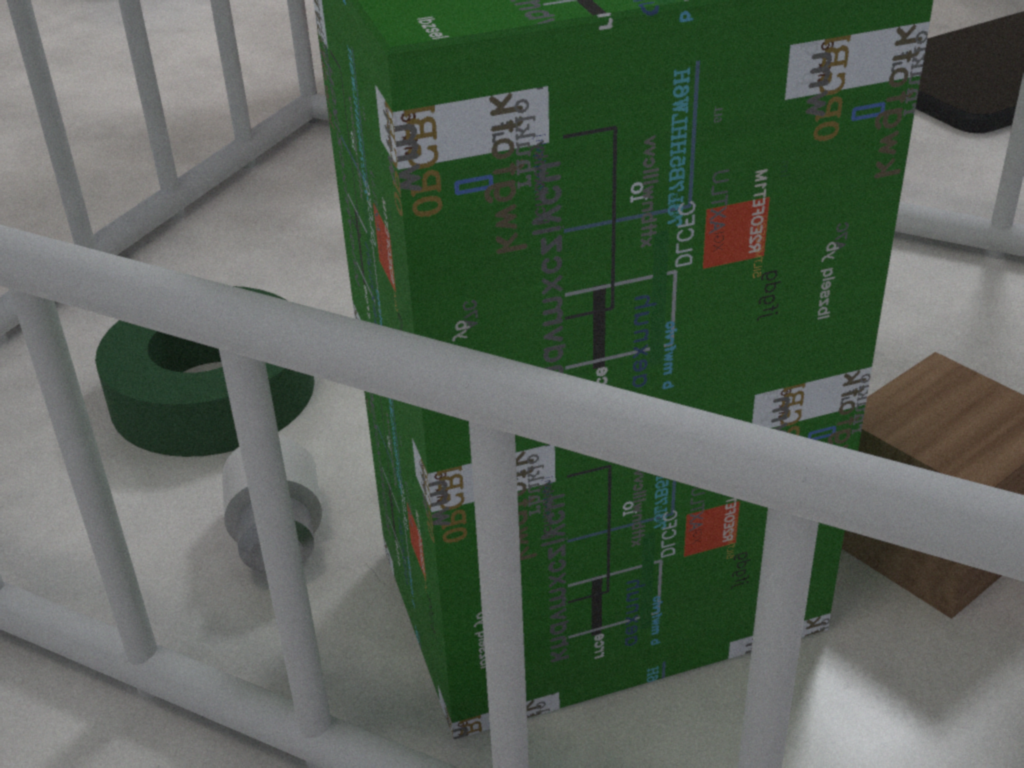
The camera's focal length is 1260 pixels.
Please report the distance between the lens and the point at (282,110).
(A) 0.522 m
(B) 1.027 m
(A)

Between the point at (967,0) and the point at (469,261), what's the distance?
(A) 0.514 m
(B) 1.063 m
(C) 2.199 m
(A)

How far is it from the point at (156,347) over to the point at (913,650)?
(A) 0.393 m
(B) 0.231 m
(B)

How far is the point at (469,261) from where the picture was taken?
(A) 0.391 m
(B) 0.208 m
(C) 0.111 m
(B)

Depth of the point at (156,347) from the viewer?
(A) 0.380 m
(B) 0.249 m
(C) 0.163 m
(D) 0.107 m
(A)

